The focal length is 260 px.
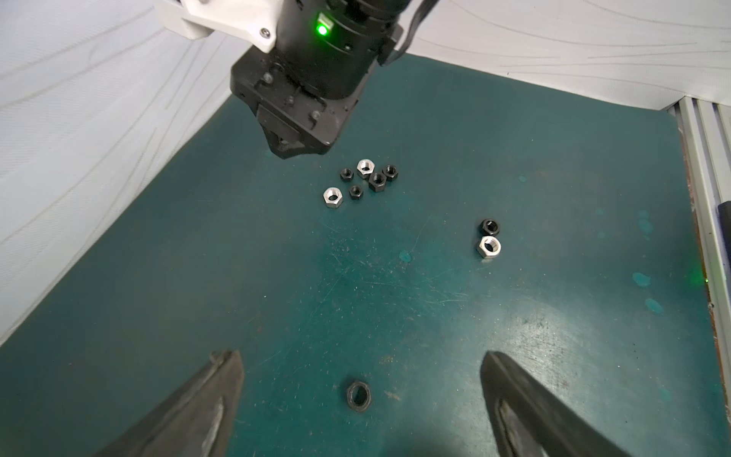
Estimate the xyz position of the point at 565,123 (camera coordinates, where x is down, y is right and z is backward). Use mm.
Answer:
(-146, 326, -409)

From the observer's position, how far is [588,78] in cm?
45.1

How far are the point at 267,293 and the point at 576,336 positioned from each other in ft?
1.133

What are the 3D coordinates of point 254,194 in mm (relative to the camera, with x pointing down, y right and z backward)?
(-35, -150, -358)

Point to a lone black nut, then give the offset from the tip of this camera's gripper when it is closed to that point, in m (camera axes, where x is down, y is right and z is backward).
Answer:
(358, 395), offset (0.112, -0.003, -0.158)

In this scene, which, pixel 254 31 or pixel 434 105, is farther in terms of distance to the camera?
pixel 434 105

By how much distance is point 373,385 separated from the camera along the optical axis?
25.8 cm

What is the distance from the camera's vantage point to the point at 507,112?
1.382ft

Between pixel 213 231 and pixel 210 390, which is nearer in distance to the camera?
pixel 210 390

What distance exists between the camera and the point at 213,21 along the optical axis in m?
0.142

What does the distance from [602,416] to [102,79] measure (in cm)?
62.7

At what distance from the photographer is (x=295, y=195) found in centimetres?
35.5

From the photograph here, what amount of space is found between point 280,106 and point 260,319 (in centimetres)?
22.5

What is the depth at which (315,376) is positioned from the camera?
0.861 ft

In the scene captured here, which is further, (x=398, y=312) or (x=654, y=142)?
(x=654, y=142)

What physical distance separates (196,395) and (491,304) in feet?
0.971

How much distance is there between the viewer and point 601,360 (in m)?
0.266

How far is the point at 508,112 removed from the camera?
1.382 ft
